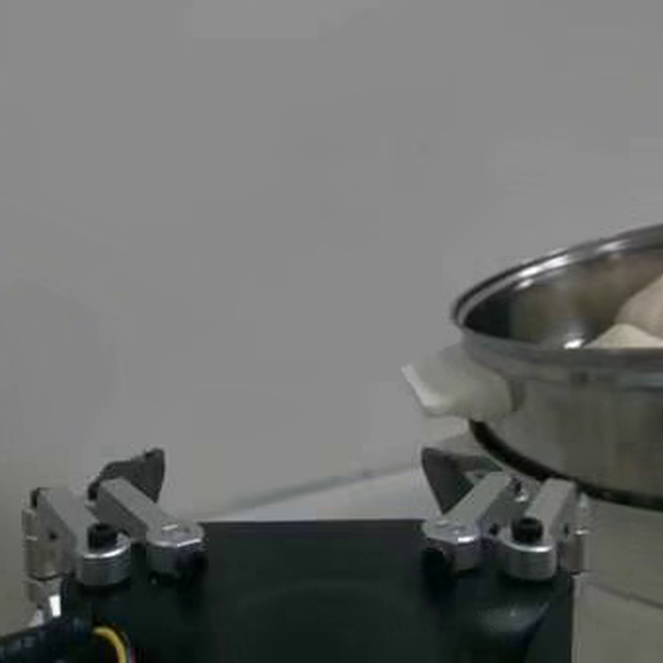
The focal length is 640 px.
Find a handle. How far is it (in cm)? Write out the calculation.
Position in the image: (461, 390)
Opposite edges: (421, 406), (496, 372)
Size in pixels = sqrt((496 - 421)^2 + (406 - 372)^2) = 82 px
Physical size ≈ 4.3 cm
Distance = focal length * physical size / size in pixels = 640 * 4.3 / 82 = 33.6 cm
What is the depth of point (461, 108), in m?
0.63
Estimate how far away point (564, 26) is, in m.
0.62
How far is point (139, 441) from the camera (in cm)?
70.9
